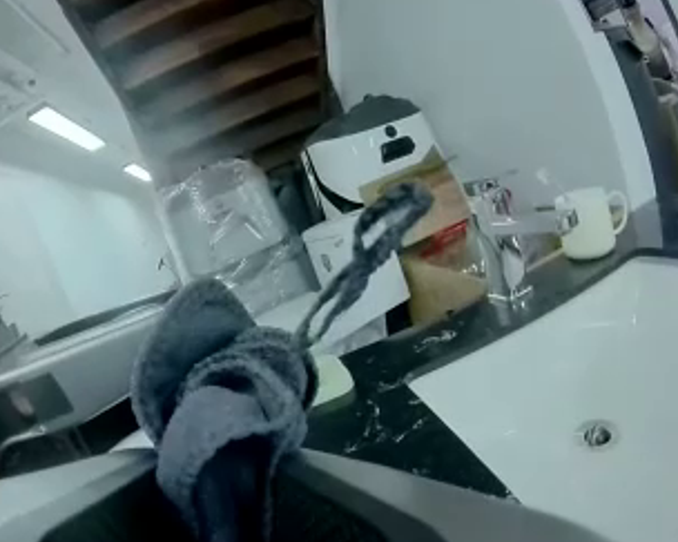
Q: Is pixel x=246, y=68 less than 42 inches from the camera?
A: no
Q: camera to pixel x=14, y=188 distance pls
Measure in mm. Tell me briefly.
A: From where the picture was taken, pixel x=14, y=188 is about 1864 millimetres away.
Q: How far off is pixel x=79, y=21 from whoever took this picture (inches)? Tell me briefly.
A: Relative to the camera, pixel x=79, y=21 sits at a depth of 40.7 inches.
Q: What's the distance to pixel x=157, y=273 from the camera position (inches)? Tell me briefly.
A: The z-distance from the camera to pixel x=157, y=273 is 189.1 inches.
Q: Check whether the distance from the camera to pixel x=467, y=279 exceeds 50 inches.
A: no
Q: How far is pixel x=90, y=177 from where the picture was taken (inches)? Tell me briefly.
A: The range from the camera to pixel x=90, y=177 is 130.4 inches.
